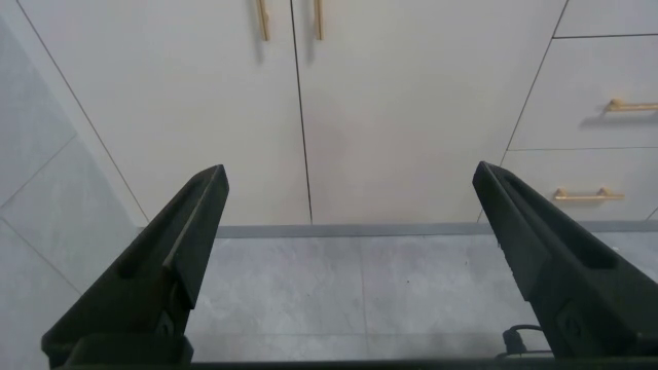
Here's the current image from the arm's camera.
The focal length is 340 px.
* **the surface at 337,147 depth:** 0.685 meters.
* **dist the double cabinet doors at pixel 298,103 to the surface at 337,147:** 0.126 meters.
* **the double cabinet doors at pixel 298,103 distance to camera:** 0.612 meters.
